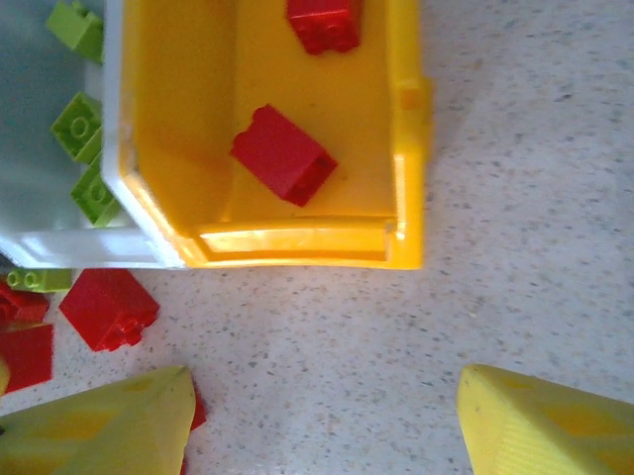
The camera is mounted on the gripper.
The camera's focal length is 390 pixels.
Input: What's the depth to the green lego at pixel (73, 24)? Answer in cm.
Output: The green lego at pixel (73, 24) sits about 23.3 cm away.
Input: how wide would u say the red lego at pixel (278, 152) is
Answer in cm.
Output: I'd say 3.1 cm.
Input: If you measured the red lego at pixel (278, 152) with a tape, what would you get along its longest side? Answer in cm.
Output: close to 4.6 cm
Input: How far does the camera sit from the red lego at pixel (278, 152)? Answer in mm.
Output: Around 186 mm.
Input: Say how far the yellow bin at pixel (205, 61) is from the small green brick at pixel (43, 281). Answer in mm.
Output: It's about 177 mm.
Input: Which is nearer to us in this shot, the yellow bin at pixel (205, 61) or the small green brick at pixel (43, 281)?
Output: That's the yellow bin.
